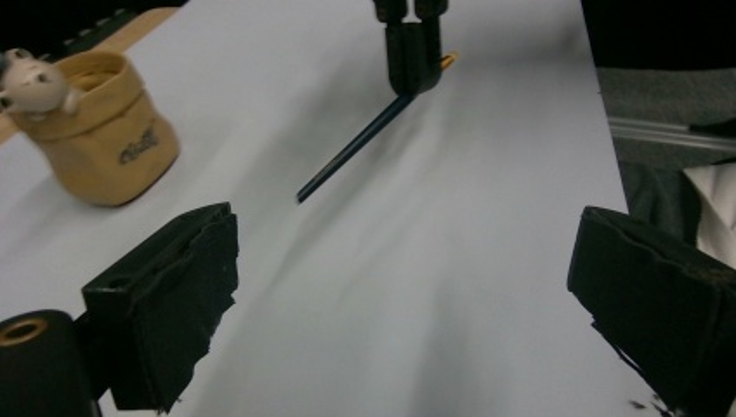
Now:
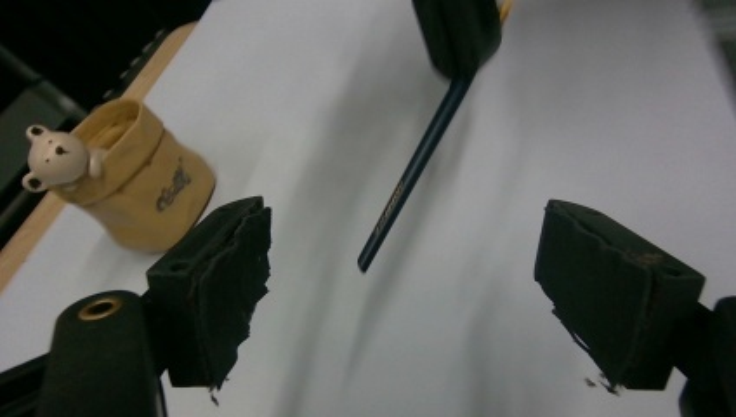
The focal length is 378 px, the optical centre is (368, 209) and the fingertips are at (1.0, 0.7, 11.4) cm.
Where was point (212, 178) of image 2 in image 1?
[177, 147]
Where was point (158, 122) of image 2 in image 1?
[139, 81]
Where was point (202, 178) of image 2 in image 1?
[168, 144]
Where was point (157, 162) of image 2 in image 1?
[130, 116]
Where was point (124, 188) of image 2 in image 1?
[92, 132]
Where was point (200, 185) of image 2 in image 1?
[165, 150]
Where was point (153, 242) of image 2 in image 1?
[104, 193]
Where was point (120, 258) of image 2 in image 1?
[62, 204]
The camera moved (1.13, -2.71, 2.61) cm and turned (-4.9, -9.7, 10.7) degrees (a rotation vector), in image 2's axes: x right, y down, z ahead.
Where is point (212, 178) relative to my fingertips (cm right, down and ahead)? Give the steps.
Same point in image 1: (177, 147)
Lens distortion: small
Corrected for the turn = (177, 147) rotated by (4.9, 9.7, -10.7) degrees = (239, 148)
Disparity in y = 148 - 178 = -30 px
Pixels from centre = 148 - 209 = -61 px
Depth = (focal length * move down - pixels from centre * move ahead) / disparity = (378 * (-2.71) - (-61) * 2.61) / (-30) = (-1024.38 - (-159.21)) / (-30) = -865.17 / (-30) = 28.8 cm
Right of the camera = (x - centre x) * depth / focal length = (212 - 368) * 28.8 / 378 = -11.9 cm
Down from the camera = (y - centre y) * depth / focal length = (178 - 209) * 28.8 / 378 = -2.4 cm
Offset = (right, down, depth) - fingertips = (-11.9, -2.4, 28.8) - (1.0, 0.7, 11.4) = (-12.9, -3.1, 17.4) cm
Would closing now pinch that exact spot? no
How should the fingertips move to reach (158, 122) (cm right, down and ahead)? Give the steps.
Same point in image 1: (139, 81)
Lens distortion: small
Corrected for the turn = (139, 81) rotated by (4.9, 9.7, -10.7) degrees = (193, 94)
Disparity in x = 193 - 158 = 35 px
Pixels from centre = 193 - 368 = -175 px
Depth = (focal length * move right - pixels from centre * move ahead) / disparity = (378 * 1.13 - (-175) * 2.61) / 35 = (427.14 - (-456.75)) / 35 = 883.89 / 35 = 25.3 cm
Right of the camera = (x - centre x) * depth / focal length = (158 - 368) * 25.3 / 378 = -14.1 cm
Down from the camera = (y - centre y) * depth / focal length = (122 - 209) * 25.3 / 378 = -5.8 cm
Offset = (right, down, depth) - fingertips = (-14.1, -5.8, 25.3) - (1.0, 0.7, 11.4) = (-15.1, -6.5, 13.9) cm
Would closing now pinch that exact spot? no
